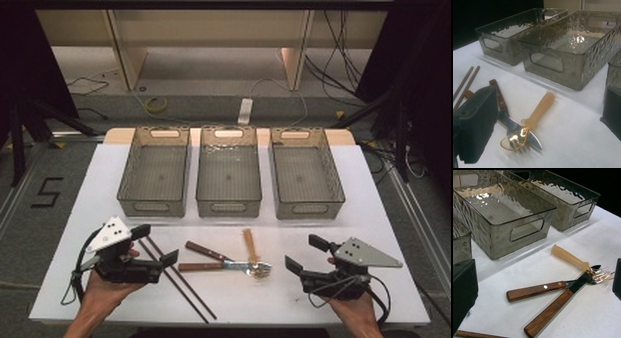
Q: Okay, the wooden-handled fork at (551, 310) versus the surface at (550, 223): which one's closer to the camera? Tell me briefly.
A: the wooden-handled fork at (551, 310)
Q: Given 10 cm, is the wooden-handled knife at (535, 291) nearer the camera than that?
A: no
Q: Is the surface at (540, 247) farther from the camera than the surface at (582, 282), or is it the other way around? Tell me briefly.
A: The surface at (540, 247).
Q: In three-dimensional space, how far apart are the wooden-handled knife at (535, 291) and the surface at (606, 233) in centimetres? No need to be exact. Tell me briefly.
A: About 31 cm.
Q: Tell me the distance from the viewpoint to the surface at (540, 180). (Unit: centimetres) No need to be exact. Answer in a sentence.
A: I'd say 54 cm.
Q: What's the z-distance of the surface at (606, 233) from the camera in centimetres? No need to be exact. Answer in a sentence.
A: It's roughly 44 cm from the lens.
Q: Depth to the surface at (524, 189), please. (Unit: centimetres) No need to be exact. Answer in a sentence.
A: I'd say 36 cm.
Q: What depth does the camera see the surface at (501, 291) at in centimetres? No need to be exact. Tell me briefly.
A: Looks like 23 cm.
